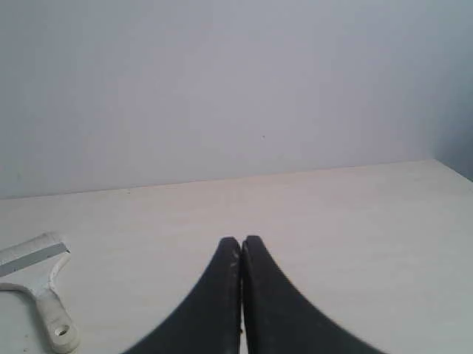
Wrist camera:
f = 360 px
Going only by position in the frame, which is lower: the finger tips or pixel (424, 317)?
Pixel (424, 317)

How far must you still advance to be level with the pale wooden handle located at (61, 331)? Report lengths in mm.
Approx. 199 millimeters

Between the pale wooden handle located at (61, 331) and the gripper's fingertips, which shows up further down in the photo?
The pale wooden handle located at (61, 331)

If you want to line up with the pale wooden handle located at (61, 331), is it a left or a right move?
Left

